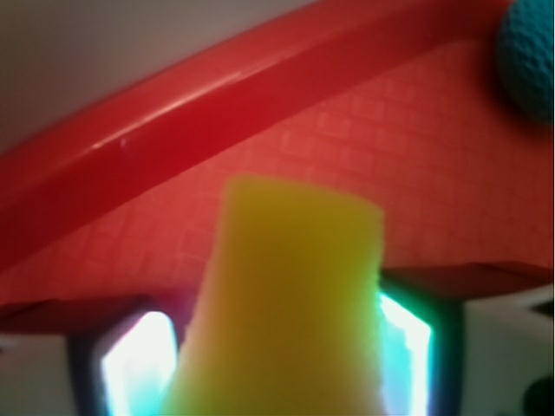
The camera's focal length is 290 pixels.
Let me know the depth of the teal ball @ [529, 56].
Answer: About 5.7cm.
I'd like the distance from the camera to pixel [182, 208].
Answer: About 7.1cm.
Give me the depth of pixel [196, 148].
Answer: About 6.9cm.
Tell me how far into the scene pixel [392, 231] sits, measured from the camera.
Answer: About 7.0cm.
What is the distance between the camera and pixel [98, 295]?
Answer: About 6.6cm.
Estimate, in the real 3D scene, the distance from pixel [196, 148] to the teal ball @ [529, 56].
Answer: About 8.1cm.
Estimate the camera's range to pixel [288, 213].
Answer: About 6.5cm.
